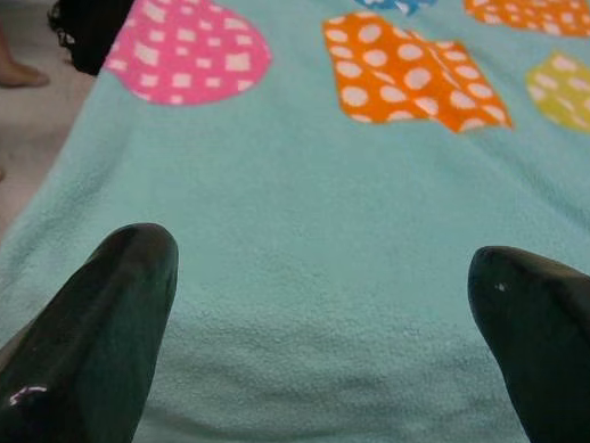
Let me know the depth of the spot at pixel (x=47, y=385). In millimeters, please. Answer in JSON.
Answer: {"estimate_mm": 55}
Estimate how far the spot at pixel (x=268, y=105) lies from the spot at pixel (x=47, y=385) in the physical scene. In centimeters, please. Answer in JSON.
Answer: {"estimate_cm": 26.4}
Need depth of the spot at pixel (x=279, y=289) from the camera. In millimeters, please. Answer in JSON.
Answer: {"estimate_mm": 216}
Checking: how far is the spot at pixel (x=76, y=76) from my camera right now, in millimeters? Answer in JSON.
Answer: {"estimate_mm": 932}
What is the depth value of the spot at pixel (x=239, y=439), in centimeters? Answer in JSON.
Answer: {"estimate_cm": 21.9}
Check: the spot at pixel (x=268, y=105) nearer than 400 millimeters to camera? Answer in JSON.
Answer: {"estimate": true}
